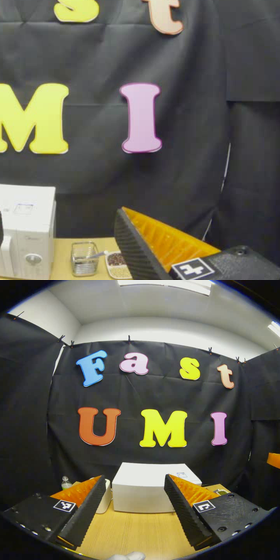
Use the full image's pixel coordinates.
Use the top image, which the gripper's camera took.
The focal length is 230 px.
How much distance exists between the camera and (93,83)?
0.842 metres

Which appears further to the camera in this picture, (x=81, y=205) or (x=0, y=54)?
(x=81, y=205)

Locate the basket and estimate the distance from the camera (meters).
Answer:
[84, 259], 0.591 meters

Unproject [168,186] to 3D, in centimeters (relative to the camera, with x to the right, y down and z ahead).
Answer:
(13.7, 22.7, 98.3)

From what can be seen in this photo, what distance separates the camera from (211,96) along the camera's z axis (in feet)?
3.270

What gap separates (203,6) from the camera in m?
0.960

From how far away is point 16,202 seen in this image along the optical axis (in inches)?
21.52

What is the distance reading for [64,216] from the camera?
2.826 feet

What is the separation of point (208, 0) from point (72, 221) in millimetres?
1390

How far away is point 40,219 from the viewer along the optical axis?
0.484m

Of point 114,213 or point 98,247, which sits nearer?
point 98,247

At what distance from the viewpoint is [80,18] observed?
0.796m

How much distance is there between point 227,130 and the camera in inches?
40.74

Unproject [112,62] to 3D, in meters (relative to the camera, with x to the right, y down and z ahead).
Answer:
(-0.096, -0.345, 0.851)

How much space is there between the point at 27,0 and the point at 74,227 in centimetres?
114.2

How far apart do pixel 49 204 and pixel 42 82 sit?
0.519 meters

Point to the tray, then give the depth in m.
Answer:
(118,270), 0.601 m

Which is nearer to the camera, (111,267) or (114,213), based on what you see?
(111,267)

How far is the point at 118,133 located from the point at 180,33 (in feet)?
1.939
